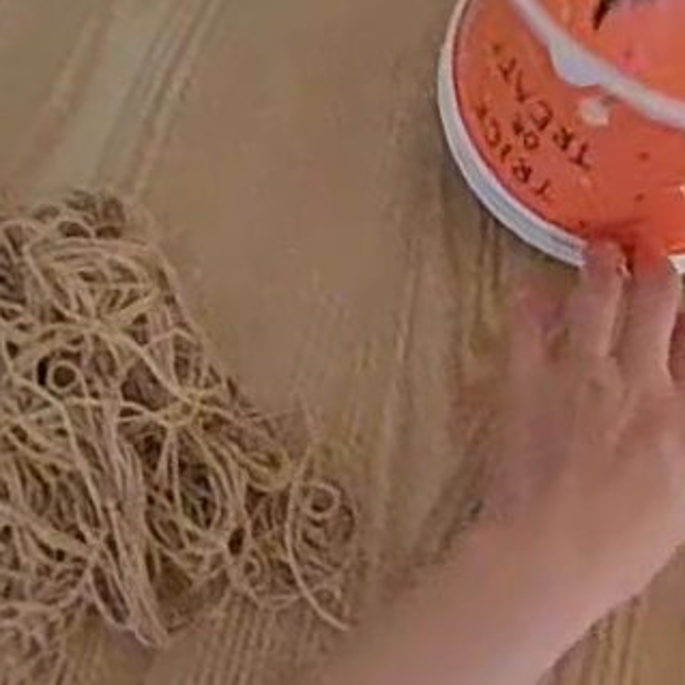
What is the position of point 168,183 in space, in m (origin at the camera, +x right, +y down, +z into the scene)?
(-0.078, -0.071, 0.547)

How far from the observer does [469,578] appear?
1.458ft

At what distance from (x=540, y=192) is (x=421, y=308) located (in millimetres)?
75

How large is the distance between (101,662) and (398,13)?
1.082 ft

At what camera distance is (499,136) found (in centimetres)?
48.6

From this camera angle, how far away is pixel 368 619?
0.447 metres

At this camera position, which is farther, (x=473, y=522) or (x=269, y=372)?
(x=269, y=372)

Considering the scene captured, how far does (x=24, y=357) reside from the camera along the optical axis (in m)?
0.446

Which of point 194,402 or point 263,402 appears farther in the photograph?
point 263,402

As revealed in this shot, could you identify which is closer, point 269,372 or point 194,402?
point 194,402

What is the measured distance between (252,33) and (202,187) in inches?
3.52

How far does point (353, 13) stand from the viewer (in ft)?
1.938

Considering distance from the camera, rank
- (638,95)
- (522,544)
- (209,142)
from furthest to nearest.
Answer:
(209,142)
(522,544)
(638,95)

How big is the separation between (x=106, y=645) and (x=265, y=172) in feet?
0.743

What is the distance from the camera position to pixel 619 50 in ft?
1.284

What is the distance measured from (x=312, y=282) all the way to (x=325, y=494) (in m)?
0.112

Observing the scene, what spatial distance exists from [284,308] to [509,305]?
0.313 feet

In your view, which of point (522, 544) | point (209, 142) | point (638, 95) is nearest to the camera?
point (638, 95)

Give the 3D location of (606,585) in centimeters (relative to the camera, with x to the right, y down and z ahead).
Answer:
(9.2, 8.5, 43.2)

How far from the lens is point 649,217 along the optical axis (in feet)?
1.495

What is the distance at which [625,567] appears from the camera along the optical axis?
43.2 centimetres

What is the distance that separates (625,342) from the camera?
0.445 m

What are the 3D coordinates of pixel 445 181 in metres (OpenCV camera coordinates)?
(0.045, -0.072, 0.551)
